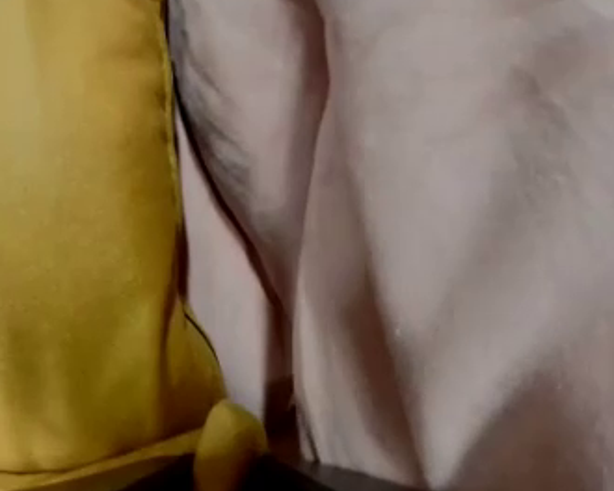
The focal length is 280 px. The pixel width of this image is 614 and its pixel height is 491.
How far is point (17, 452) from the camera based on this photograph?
0.194 feet

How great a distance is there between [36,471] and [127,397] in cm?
6.5

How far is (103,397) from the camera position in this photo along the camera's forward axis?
8.4 centimetres

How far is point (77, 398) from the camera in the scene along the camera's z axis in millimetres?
78

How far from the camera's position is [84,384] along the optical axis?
0.081 m

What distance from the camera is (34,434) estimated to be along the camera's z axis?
6.5cm

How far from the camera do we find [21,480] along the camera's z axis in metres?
0.055

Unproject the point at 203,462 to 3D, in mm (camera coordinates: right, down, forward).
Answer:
(-33, 75, 74)

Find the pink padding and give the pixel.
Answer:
(497,225)

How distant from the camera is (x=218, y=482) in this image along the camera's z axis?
7.2cm

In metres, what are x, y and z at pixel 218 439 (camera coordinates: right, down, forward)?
(-0.029, 0.068, 0.080)

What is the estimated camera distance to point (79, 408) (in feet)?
0.255
